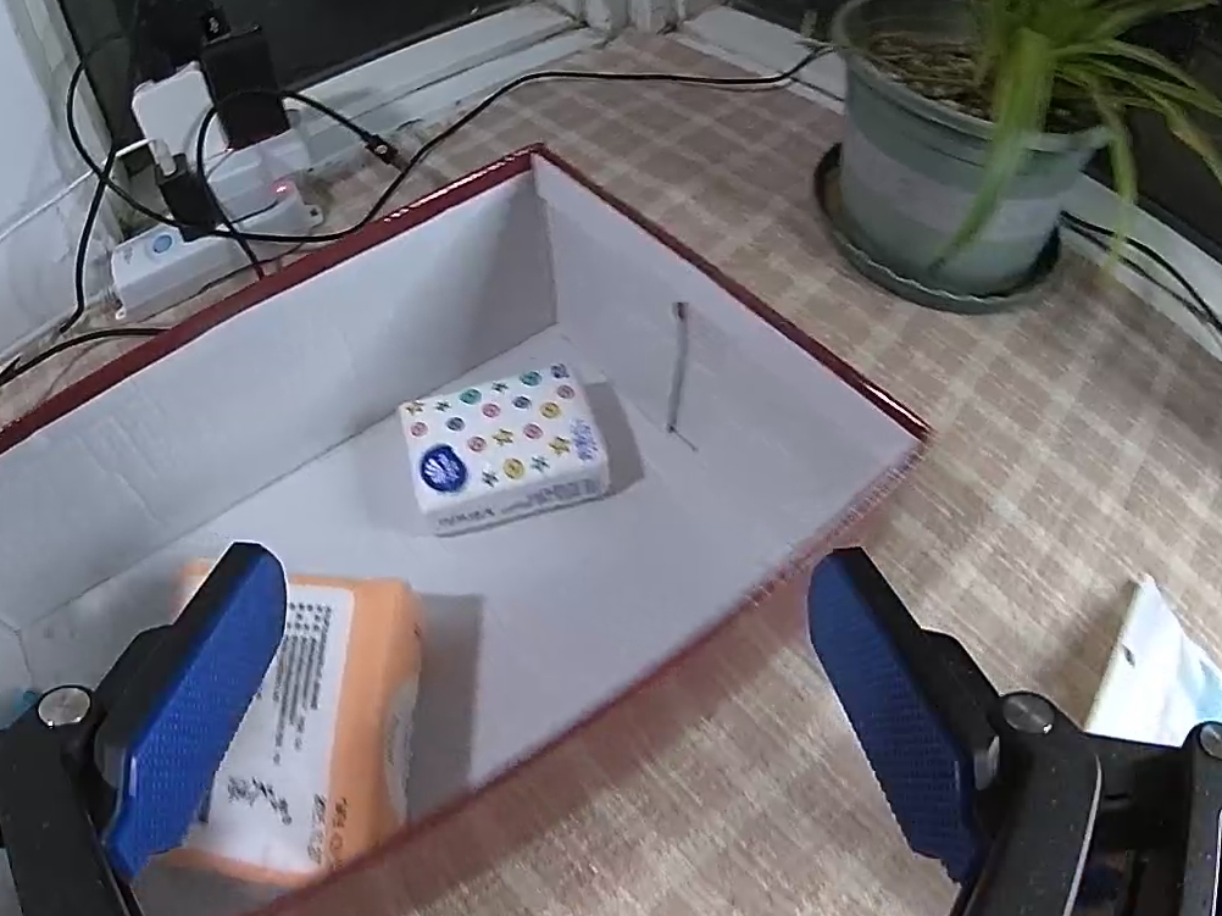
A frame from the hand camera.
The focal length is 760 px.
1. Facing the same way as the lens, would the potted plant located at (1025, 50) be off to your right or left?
right
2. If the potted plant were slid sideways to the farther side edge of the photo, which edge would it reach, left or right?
left
